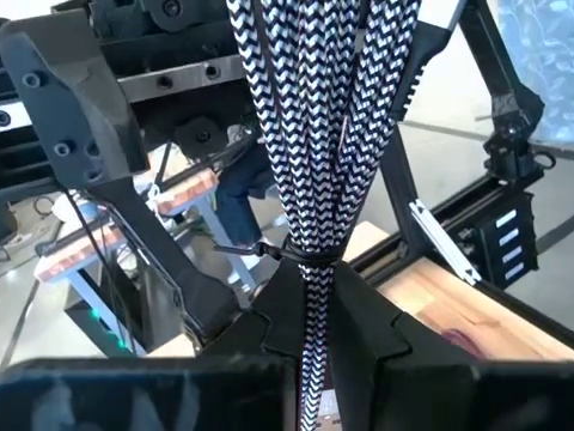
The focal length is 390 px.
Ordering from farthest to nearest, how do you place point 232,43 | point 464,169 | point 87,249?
1. point 464,169
2. point 87,249
3. point 232,43

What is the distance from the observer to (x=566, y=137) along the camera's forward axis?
2212 mm

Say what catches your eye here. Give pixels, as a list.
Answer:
- black-and-white braided cable (312, 180)

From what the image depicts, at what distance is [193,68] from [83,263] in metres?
1.61

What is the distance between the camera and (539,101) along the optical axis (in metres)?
0.66

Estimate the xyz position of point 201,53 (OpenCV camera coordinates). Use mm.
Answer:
(-38, -71, 170)

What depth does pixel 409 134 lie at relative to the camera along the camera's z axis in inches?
126.49

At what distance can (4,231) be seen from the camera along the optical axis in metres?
4.95

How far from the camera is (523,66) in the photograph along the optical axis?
2.18 metres

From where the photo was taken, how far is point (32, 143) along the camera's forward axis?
16.3cm

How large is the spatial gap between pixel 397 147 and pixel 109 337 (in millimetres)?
1861

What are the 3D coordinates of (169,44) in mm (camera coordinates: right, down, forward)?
(-50, -73, 165)

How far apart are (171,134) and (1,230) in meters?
5.99

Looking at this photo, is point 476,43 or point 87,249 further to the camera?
point 87,249

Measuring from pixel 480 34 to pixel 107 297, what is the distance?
1685 millimetres

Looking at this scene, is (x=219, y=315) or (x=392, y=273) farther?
(x=392, y=273)

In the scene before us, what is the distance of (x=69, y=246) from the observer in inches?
63.47

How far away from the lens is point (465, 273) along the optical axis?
0.60 metres
